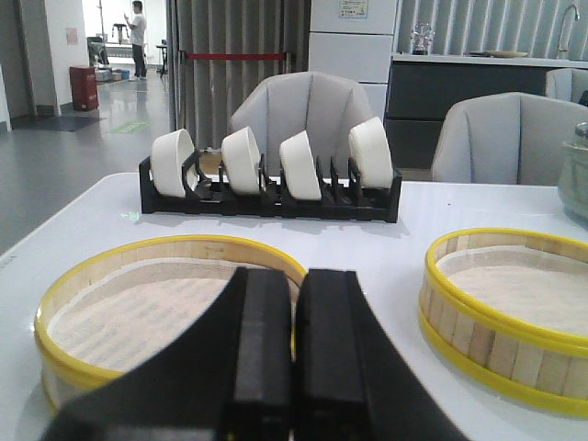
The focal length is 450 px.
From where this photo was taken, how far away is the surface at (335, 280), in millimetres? 111 millimetres.
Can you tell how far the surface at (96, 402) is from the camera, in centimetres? 6 centimetres or so.
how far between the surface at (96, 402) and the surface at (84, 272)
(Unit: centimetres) Looks like 38 centimetres.
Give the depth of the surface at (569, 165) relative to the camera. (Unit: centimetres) Maybe 75 centimetres.
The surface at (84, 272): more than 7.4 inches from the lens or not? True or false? True
